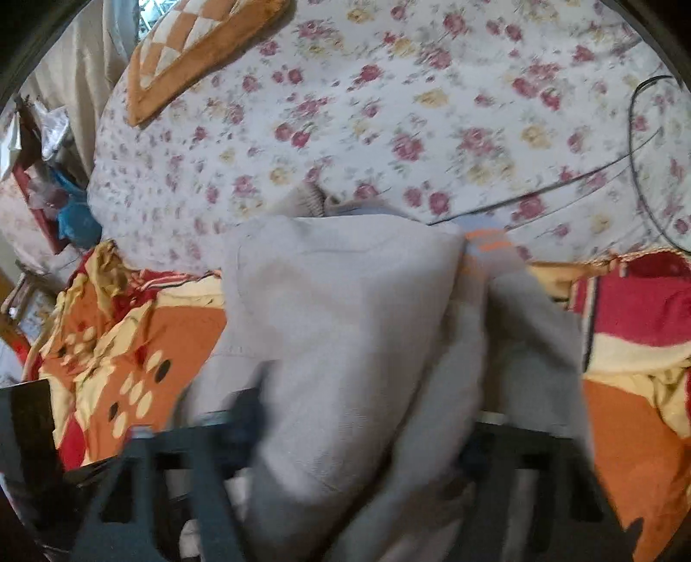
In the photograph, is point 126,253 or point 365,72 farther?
point 126,253

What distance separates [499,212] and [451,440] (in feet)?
0.66

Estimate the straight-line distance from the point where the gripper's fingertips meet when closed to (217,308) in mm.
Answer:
259

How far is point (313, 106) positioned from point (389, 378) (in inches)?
11.23

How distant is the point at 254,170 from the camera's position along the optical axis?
0.901ft

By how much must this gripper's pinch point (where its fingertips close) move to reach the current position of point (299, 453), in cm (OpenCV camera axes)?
(-1.6, 0.9, -6.3)

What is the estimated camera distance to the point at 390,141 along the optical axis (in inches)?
8.36

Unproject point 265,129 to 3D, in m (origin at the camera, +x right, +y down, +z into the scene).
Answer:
(-0.102, -0.198, 0.260)

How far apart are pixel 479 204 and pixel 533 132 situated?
91 millimetres

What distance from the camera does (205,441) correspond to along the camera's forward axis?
0.202ft

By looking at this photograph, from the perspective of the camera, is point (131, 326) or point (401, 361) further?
point (131, 326)

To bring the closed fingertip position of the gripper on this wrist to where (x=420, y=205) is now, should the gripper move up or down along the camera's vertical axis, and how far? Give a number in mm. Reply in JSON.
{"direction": "up", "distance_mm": 116}

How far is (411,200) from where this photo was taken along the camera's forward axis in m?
0.22

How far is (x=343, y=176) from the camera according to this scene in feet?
0.78

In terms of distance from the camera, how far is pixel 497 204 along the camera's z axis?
19.6 cm

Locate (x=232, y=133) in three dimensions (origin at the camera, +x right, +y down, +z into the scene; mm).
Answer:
(-157, -214, 278)

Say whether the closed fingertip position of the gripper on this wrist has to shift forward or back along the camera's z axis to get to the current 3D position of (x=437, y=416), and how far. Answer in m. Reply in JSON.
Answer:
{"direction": "back", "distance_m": 0.051}

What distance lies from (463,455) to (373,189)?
0.726 ft

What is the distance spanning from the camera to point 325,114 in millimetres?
231

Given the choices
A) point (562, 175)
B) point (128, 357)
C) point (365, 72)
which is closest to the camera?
point (562, 175)

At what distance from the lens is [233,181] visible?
11.45 inches

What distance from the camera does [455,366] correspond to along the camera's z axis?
0.09 metres

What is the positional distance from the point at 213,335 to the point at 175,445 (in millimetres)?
242

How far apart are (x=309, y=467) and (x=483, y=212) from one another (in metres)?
0.23

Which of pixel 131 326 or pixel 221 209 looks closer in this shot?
pixel 221 209

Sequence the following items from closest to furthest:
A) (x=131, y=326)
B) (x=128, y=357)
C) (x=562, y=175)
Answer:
(x=562, y=175) < (x=128, y=357) < (x=131, y=326)

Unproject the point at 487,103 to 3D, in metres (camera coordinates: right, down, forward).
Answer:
(0.124, -0.173, 0.169)
